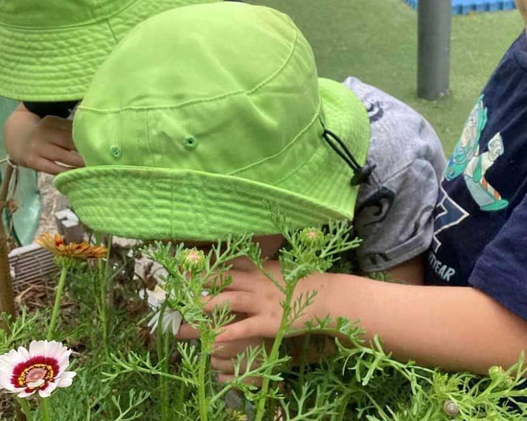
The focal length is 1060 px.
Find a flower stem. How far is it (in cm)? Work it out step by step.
Location: (104, 297)
Edge pixels: (104, 352), (108, 235)
Apparent size = √((108 − 104)² + (352 − 235)²) = 117 px
Actual size ≈ 10.6 cm
Depth = focal length × actual size ÷ apparent size = 1060 × 10.6 ÷ 117 = 96.0 cm
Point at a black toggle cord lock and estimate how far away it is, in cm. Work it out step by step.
Location: (348, 158)
Edge pixels: (322, 125), (366, 179)
Apparent size = √((366 − 322)² + (179 − 125)²) = 70 px
Actual size ≈ 5.9 cm
Depth = focal length × actual size ÷ apparent size = 1060 × 5.9 ÷ 70 = 89.3 cm
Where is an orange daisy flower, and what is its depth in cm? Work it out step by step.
Location: (70, 247)
Edge pixels: (36, 240), (105, 254)
Apparent size = √((105 − 36)² + (254 − 240)²) = 70 px
Actual size ≈ 5.8 cm
Depth = focal length × actual size ÷ apparent size = 1060 × 5.8 ÷ 70 = 87.8 cm
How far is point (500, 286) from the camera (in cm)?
82.9
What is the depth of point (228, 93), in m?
0.780
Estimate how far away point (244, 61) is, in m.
0.795
